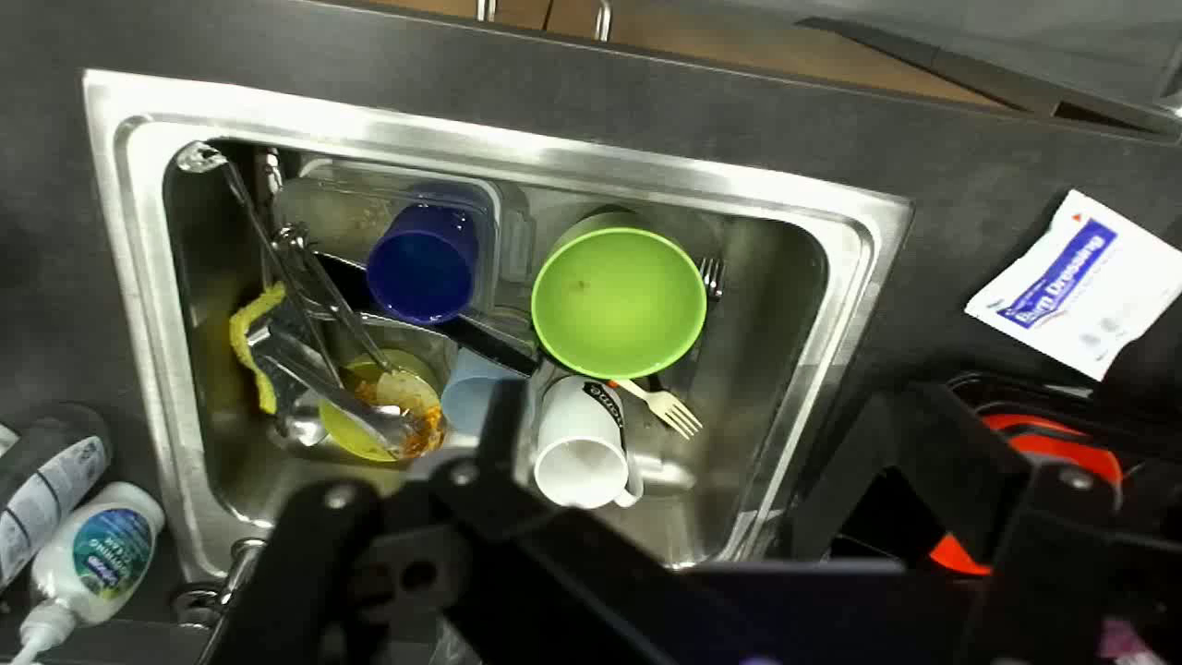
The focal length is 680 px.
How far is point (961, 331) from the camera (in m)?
0.521
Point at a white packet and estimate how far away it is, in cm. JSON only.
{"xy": [1085, 292], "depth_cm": 49.7}
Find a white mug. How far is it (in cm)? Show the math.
Pixel: (584, 465)
Edges: (537, 444), (623, 440)
Span in the image = √((623 − 537)² + (444 − 440)²) = 86 px
Real span ≈ 8.0 cm
Depth = focal length × real span ÷ span in the image = 680 × 8.0 ÷ 86 = 63.3 cm
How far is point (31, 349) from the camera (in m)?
0.529
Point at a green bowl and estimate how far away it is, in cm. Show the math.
Pixel: (617, 303)
Edges: (573, 369), (663, 237)
Span in the image = √((663 − 573)² + (369 − 237)²) = 160 px
Real span ≈ 13.7 cm
Depth = focal length × real span ÷ span in the image = 680 × 13.7 ÷ 160 = 58.2 cm
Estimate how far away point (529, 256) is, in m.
0.610
